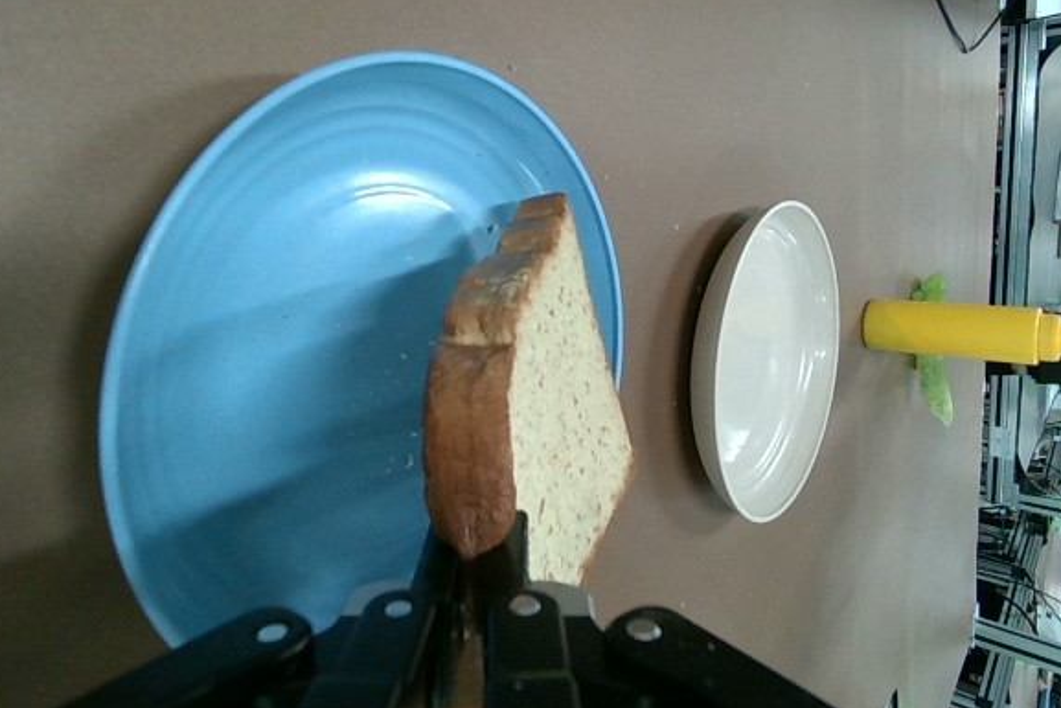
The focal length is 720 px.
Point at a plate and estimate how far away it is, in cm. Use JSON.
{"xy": [278, 385], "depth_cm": 20.6}
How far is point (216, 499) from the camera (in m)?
0.19
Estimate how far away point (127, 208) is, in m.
0.18
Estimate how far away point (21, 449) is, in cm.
16.5
